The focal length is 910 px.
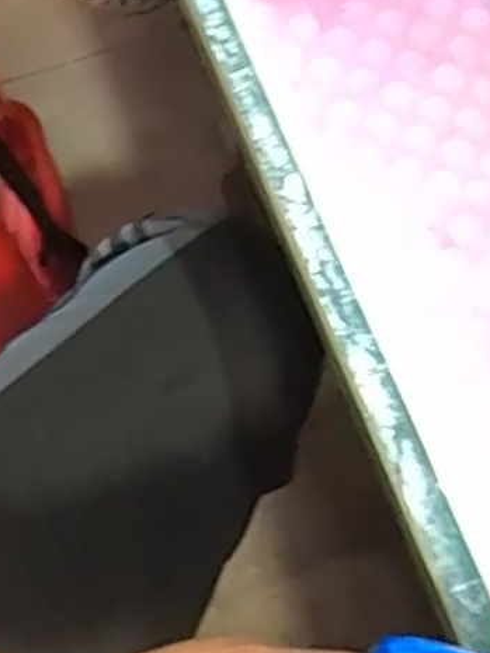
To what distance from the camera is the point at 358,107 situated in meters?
0.39

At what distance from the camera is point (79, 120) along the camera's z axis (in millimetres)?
1221

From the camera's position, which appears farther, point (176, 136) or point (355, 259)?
point (176, 136)

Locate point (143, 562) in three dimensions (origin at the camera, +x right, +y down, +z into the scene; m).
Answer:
(-0.050, 0.116, 0.461)

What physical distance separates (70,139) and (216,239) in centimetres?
77.0

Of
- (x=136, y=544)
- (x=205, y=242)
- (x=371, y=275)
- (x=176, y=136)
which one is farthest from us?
(x=176, y=136)

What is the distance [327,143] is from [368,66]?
0.04m

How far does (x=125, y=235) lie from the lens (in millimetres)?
556

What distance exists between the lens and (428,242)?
366 mm

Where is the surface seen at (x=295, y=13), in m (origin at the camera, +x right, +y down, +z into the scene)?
(0.023, -0.140, 0.402)

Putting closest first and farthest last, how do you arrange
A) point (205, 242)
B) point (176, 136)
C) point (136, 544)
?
point (136, 544) → point (205, 242) → point (176, 136)

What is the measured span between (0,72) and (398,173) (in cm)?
109.9

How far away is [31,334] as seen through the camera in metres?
0.50

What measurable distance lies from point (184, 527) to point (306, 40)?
0.815 ft

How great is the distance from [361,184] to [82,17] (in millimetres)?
1058

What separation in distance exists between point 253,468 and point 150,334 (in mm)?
102

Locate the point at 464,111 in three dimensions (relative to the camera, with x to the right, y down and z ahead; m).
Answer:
(0.092, -0.091, 0.387)

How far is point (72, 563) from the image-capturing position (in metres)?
0.43

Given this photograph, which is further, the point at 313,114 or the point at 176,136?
the point at 176,136

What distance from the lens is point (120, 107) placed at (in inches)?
47.42

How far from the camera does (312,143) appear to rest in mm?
378

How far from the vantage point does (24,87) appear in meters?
1.25

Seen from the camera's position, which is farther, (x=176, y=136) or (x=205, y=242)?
(x=176, y=136)
